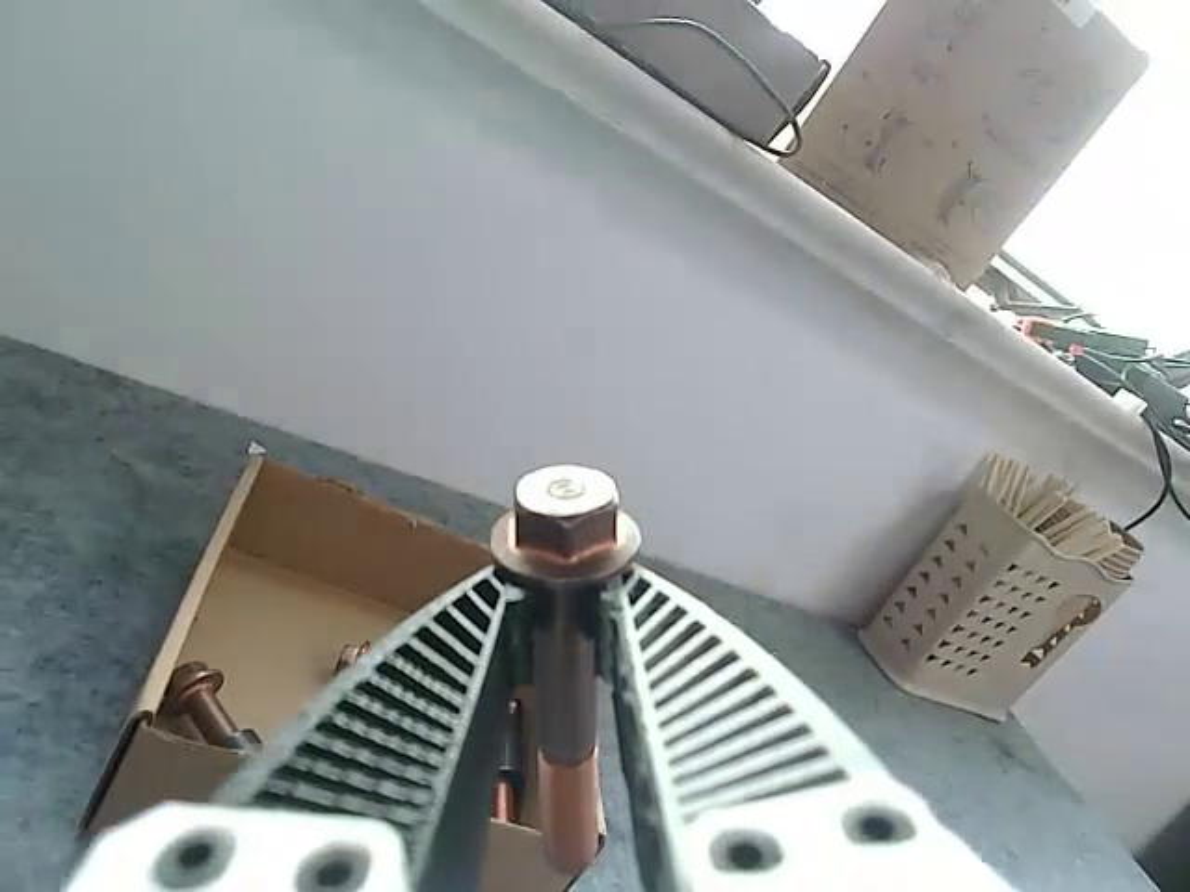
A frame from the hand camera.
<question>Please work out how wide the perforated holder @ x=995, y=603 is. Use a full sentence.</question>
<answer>From the image, the width of the perforated holder @ x=995, y=603 is estimated at 11.8 centimeters.</answer>
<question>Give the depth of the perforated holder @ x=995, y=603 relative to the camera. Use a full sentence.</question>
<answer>Relative to the camera, the perforated holder @ x=995, y=603 sits at a depth of 57.2 centimeters.</answer>
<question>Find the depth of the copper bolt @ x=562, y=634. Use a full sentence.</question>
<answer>From the lens, the copper bolt @ x=562, y=634 is about 12.3 centimeters away.</answer>
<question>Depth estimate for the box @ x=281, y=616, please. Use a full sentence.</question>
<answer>The box @ x=281, y=616 has a depth from the camera of 35.8 centimeters.</answer>
